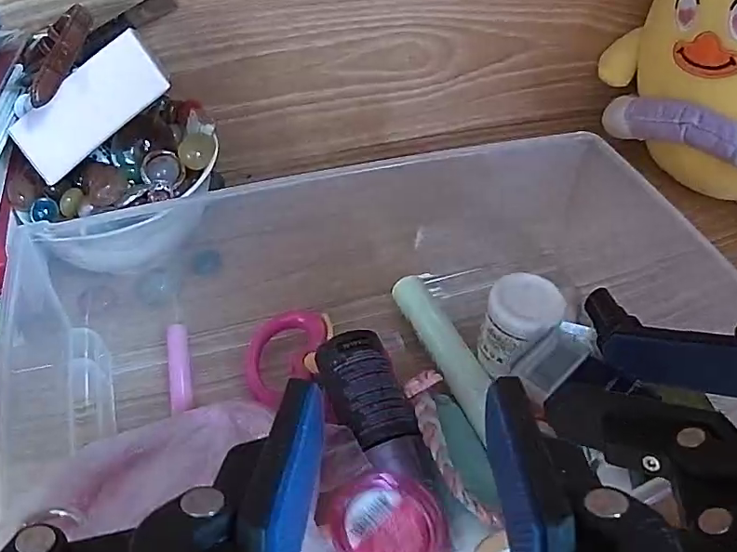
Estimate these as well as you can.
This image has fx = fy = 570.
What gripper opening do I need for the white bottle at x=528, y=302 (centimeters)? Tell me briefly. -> The true width of the white bottle at x=528, y=302 is 2.3cm.
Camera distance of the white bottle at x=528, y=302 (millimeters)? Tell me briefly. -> From the viewpoint of this photo, the white bottle at x=528, y=302 is 205mm away.
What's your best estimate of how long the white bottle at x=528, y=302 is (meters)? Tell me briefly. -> Lengthwise, the white bottle at x=528, y=302 comes in at around 0.038m.
